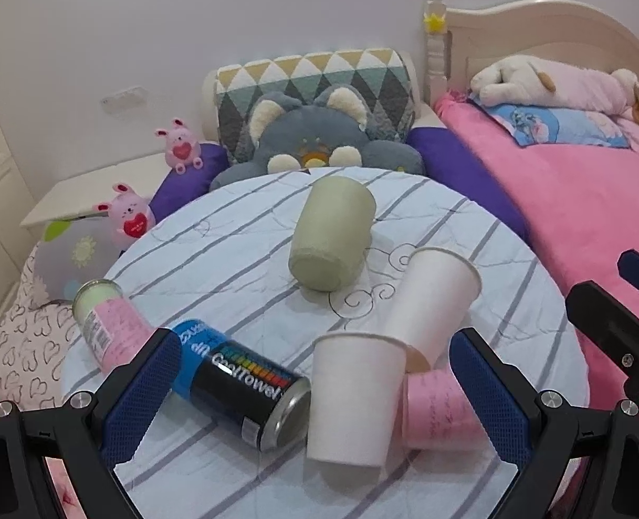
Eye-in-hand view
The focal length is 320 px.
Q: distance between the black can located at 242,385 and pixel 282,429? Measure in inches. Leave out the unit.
1.5
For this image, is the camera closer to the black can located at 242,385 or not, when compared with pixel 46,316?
Yes.
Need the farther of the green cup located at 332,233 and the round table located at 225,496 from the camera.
green cup
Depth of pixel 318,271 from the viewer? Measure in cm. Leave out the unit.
30.3
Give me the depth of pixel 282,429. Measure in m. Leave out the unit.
0.191
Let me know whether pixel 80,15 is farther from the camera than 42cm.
Yes.
